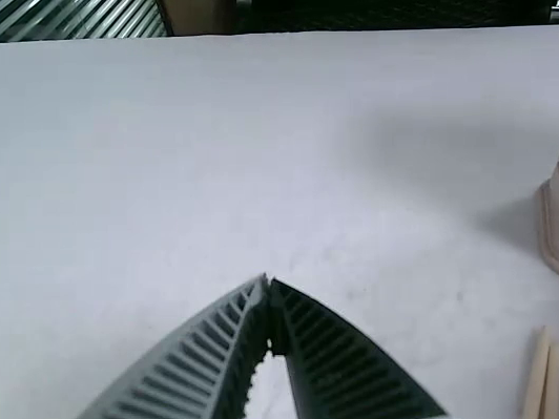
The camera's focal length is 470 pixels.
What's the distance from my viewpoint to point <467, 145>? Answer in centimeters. 32.2 cm.
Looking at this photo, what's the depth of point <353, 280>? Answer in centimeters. 26.5 cm from the camera.
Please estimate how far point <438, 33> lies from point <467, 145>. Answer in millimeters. About 155 mm, straight-line.
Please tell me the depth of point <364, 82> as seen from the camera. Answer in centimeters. That's 39.4 cm.
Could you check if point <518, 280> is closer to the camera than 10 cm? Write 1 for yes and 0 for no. 0
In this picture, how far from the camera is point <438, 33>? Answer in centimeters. I'd estimate 42.5 cm.
